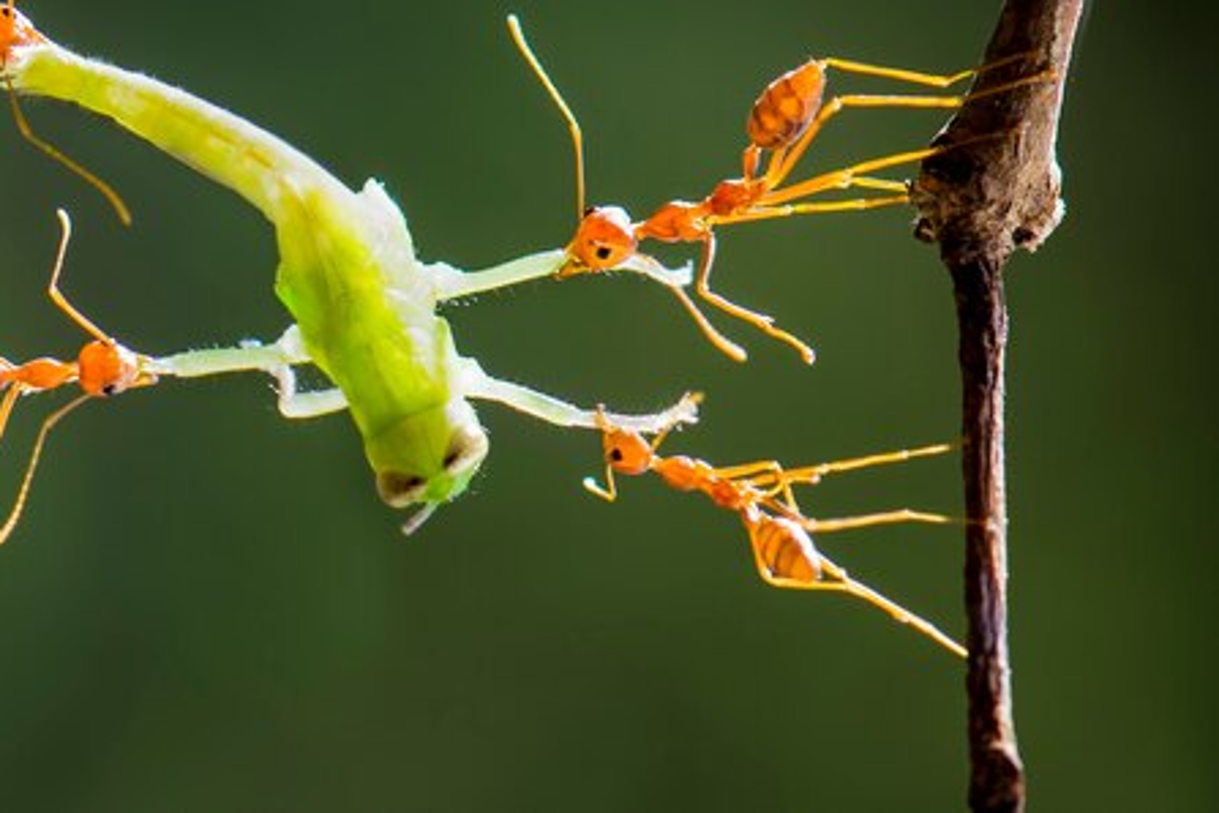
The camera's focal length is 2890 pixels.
Query: please estimate depth for the ant at 754,186
Result: 81mm
